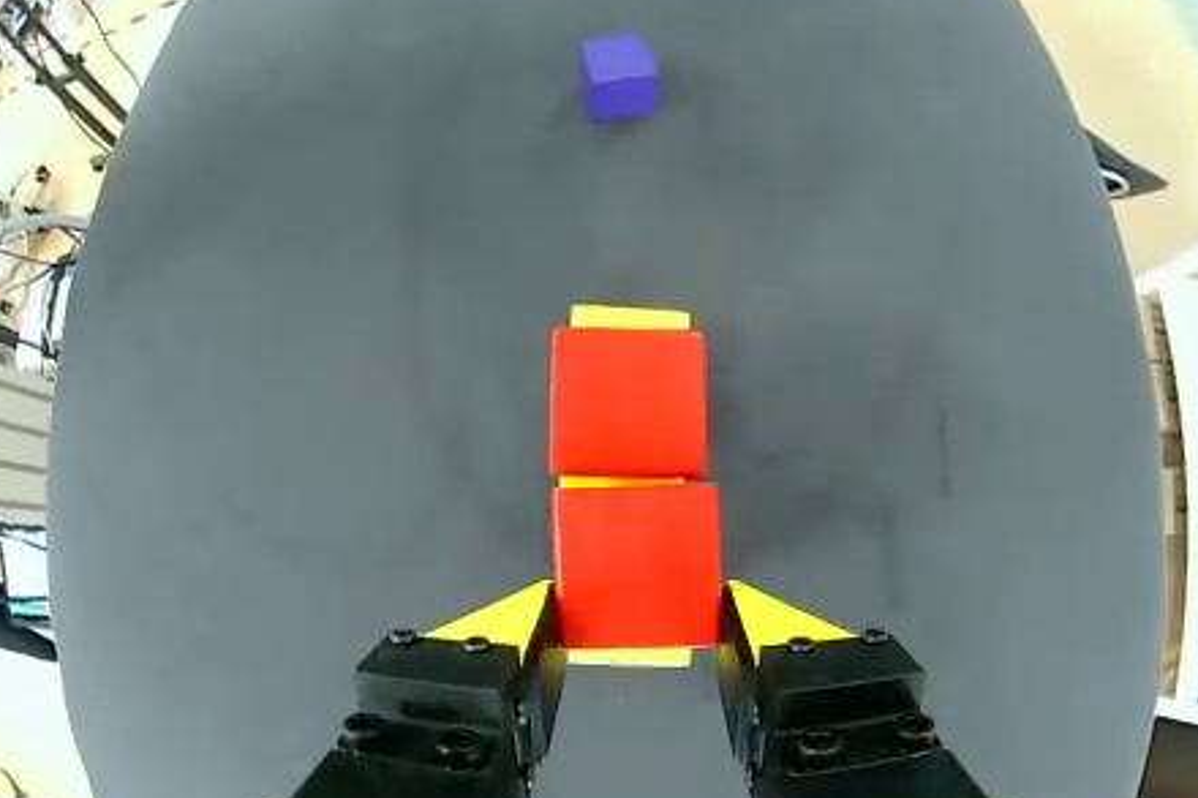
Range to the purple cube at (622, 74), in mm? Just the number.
233
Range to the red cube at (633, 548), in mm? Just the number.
105
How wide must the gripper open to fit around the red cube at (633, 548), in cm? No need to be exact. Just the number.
3
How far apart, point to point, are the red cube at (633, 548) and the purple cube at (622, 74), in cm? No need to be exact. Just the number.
21
